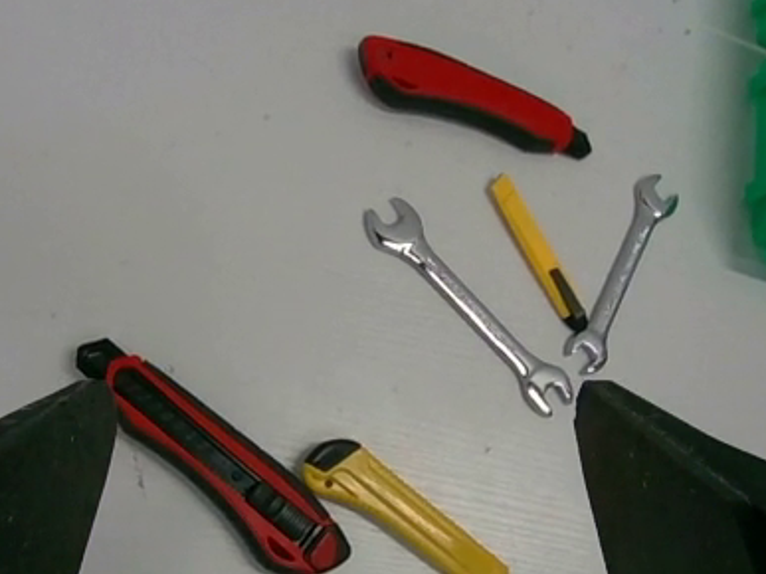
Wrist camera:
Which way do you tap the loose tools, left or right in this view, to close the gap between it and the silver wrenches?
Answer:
right
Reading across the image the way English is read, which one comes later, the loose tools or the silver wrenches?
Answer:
the silver wrenches
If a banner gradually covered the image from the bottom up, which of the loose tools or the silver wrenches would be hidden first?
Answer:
the loose tools
